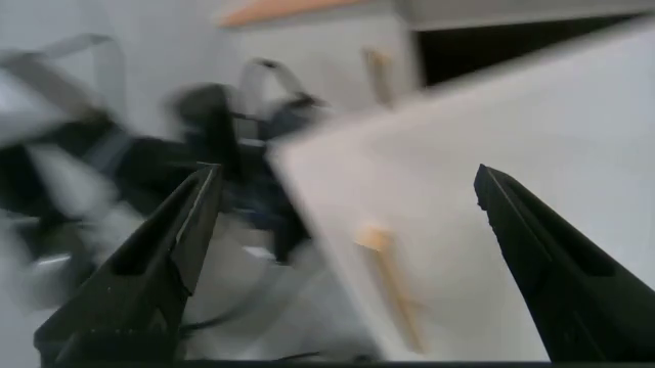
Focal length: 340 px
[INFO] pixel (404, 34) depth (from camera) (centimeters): 42
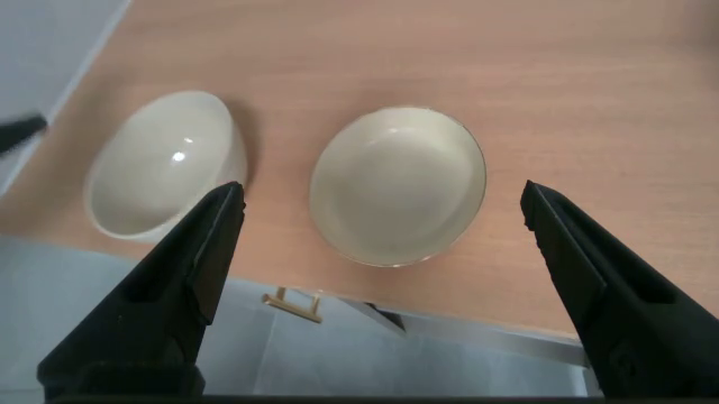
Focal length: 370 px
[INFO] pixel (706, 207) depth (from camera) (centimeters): 24
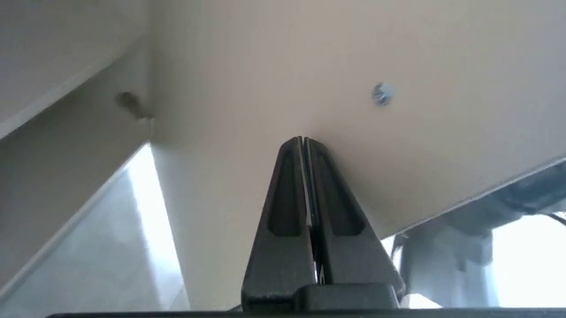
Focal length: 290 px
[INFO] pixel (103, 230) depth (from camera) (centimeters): 62
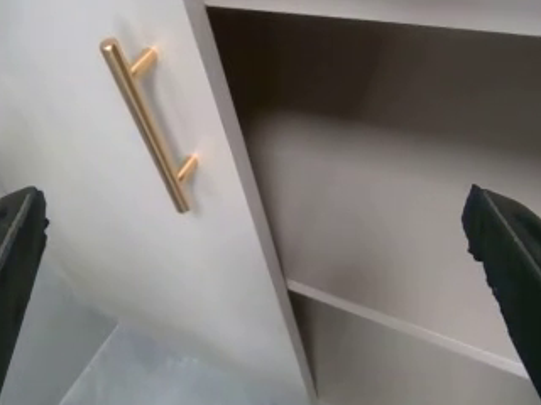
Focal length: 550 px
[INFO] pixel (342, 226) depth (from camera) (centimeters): 56
